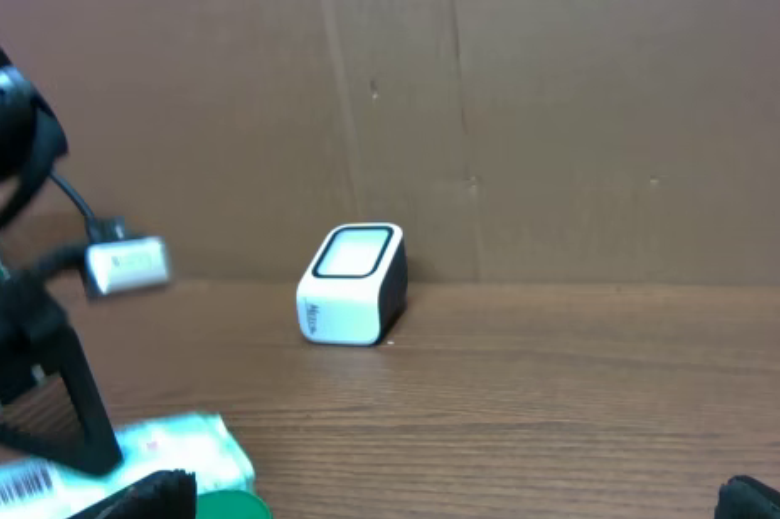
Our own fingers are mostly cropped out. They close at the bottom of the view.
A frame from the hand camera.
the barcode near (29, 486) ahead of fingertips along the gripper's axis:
143mm.
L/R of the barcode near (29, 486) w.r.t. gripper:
Left.
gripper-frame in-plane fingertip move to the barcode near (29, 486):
224mm left, 134mm down.
